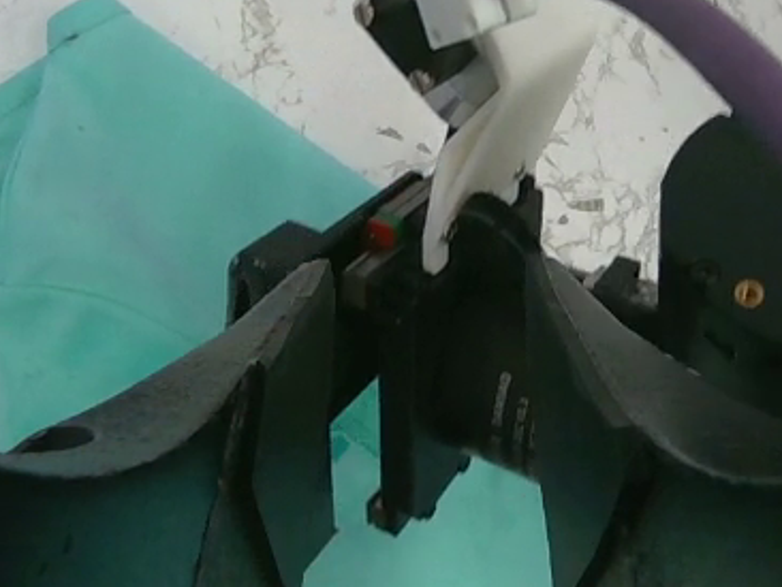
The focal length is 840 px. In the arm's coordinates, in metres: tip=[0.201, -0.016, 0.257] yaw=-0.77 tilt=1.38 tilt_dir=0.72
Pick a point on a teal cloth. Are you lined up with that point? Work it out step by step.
Teal cloth: at (84, 205)
Going straight down, the gripper lands at: (202, 472)
Error right in the picture ≈ -0.068 m
Error up in the picture ≈ 0.111 m
Picture right, in the arm's axes = (cos(yaw), sin(yaw)) = (cos(-0.77), sin(-0.77)) = (0.718, -0.696)
Picture up, in the arm's axes = (-sin(yaw), cos(yaw)) = (0.696, 0.718)
Move = error right · picture right + error up · picture up = -0.068 · (0.718, -0.696) + 0.111 · (0.696, 0.718) = (0.028, 0.127) m
Goal = tip + move = (0.201, -0.016) + (0.028, 0.127) = (0.229, 0.111) m
Length of the move = √(0.028² + 0.127²) = 0.130 m
Lined up (within 0.02 m)? 0.130 ≥ 0.02, so no
